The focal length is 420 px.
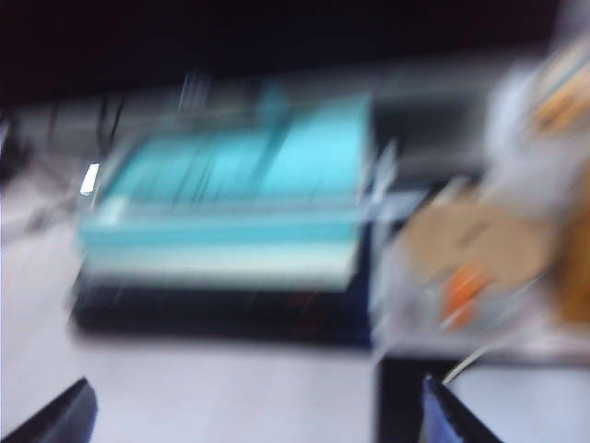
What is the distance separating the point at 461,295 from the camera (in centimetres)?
28.2

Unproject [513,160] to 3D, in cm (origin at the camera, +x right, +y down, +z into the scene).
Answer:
(16.9, -4.7, 33.2)

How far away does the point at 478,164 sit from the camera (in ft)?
1.580

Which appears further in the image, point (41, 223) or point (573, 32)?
point (41, 223)

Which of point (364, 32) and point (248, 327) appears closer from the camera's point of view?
point (364, 32)

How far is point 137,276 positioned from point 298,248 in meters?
0.156

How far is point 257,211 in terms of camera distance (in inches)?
13.87

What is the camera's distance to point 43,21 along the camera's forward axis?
0.319 meters

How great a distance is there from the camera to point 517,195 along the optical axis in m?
0.348

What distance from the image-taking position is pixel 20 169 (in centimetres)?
69.7

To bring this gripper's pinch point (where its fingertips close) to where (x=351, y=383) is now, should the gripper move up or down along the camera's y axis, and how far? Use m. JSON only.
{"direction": "down", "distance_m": 0.093}

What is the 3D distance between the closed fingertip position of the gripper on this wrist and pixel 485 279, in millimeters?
241

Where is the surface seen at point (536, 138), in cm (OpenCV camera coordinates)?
(18.1, -6.2, 32.4)

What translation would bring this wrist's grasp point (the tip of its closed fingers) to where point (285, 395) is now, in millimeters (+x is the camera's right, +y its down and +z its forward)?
(-3, 103, 240)

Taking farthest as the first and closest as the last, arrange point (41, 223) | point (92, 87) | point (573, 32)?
point (41, 223)
point (92, 87)
point (573, 32)

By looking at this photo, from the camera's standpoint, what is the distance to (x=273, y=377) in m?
0.350

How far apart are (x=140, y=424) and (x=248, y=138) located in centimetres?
28.3

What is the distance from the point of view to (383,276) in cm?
35.0

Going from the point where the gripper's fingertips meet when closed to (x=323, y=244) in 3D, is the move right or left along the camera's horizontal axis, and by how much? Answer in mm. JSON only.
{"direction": "right", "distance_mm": 28}

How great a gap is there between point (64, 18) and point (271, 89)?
0.162 m

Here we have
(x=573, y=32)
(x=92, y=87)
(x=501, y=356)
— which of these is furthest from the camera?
(x=92, y=87)

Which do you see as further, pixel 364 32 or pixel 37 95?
pixel 37 95

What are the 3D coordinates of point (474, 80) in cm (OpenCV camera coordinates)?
(19.8, -15.8, 47.8)

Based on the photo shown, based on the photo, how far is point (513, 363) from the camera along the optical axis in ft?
0.996

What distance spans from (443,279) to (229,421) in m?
0.196

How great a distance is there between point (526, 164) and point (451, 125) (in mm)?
196

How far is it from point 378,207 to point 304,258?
2.90 inches
